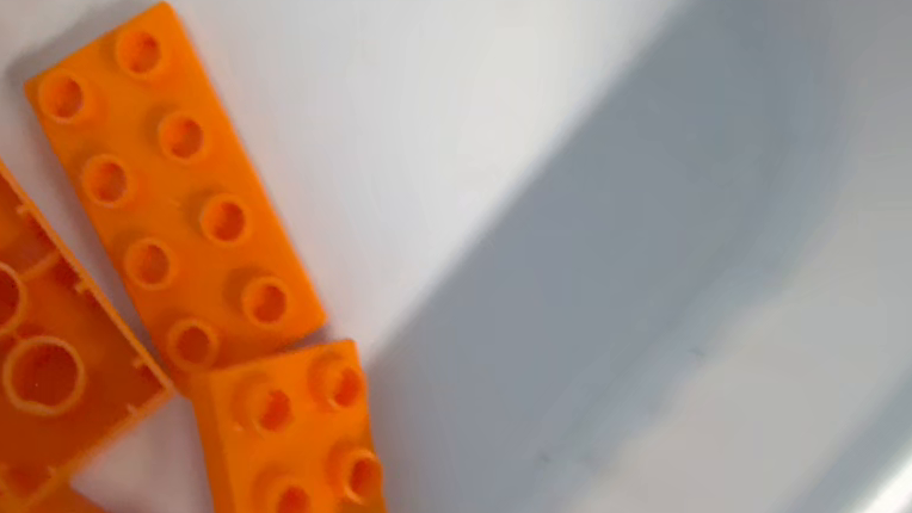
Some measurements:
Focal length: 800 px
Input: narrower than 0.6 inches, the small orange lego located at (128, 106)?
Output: nope
